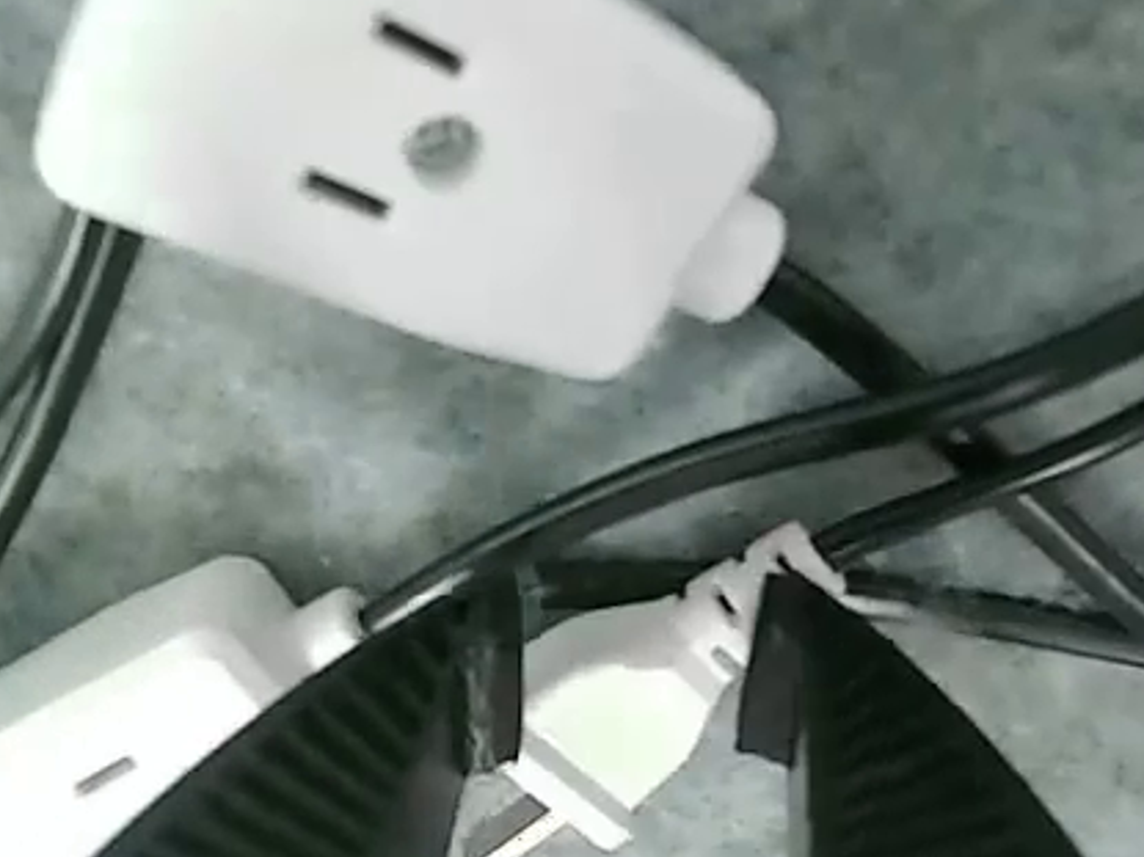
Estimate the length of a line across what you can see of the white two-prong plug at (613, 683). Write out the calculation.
True span ≈ 2.0 cm
Opposite edges: (555, 631), (690, 752)
Apparent span = √((690 − 555)² + (752 − 631)²) = 181 px
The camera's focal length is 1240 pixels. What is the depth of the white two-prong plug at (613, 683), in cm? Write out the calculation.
Distance = focal length × true span / apparent span = 1240 × 2.0 / 181 = 13.7 cm
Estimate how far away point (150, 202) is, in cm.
8.9
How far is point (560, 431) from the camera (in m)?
0.121
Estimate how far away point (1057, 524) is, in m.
0.119
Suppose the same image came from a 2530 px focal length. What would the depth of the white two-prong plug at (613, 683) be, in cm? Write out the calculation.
Distance = focal length × true span / apparent span = 2530 × 2.0 / 181 = 28.0 cm
